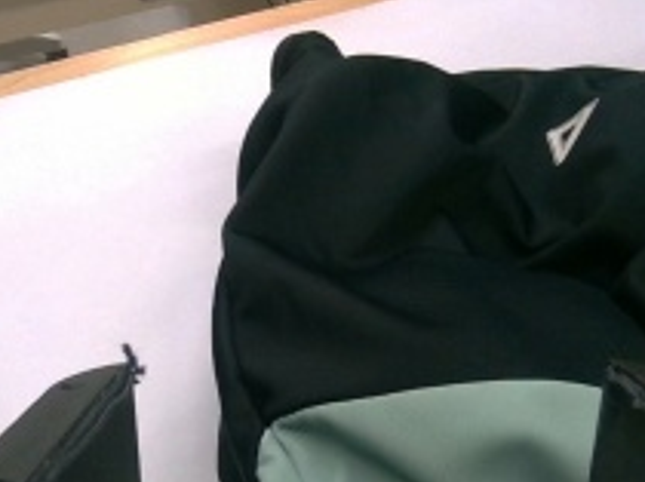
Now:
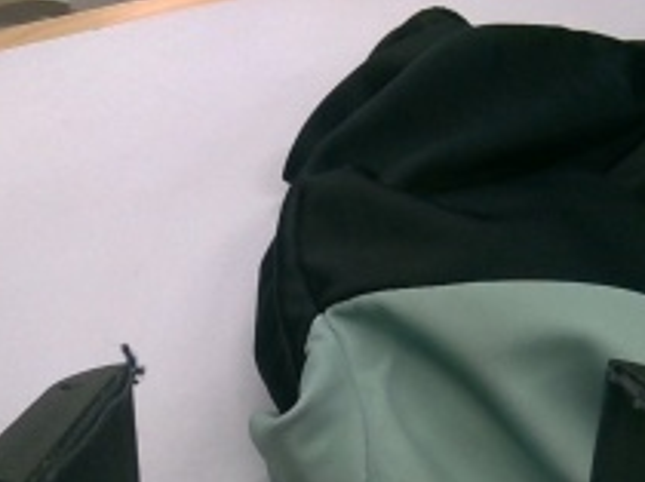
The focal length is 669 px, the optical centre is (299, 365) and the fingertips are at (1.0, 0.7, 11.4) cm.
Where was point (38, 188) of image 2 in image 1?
[24, 238]
